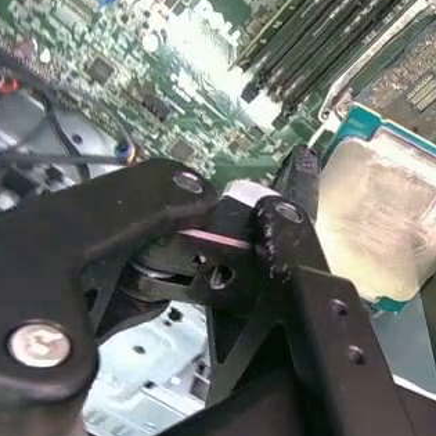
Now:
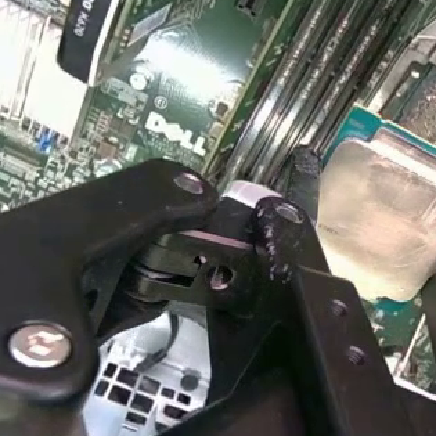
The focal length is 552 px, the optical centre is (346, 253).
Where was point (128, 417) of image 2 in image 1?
hidden
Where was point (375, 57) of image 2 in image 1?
[394, 0]
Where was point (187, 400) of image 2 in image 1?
hidden
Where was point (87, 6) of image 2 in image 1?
out of view
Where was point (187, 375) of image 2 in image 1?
hidden
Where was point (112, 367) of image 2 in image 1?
hidden
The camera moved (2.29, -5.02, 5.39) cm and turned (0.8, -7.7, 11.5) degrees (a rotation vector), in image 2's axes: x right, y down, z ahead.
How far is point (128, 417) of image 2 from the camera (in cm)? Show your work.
In image 1: hidden, so can't triangulate
Depth ≈ 29.7 cm
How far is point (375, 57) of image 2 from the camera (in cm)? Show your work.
In image 1: (394, 0)
Lens distortion: small
With the camera's turn undone = (394, 0) rotated by (-0.8, 7.7, -11.5) degrees = (417, -6)
Parallax in y = -6 - 57 = -63 px
Pixels from centre = -6 - 253 = -259 px
Depth = (focal length · move down - pixels from centre · move ahead) / parallax = (552 · (-5.02) - (-259) · 5.39) / (-63) = (-2771.04 - (-1396.01)) / (-63) = -1375.03 / (-63) = 21.8 cm
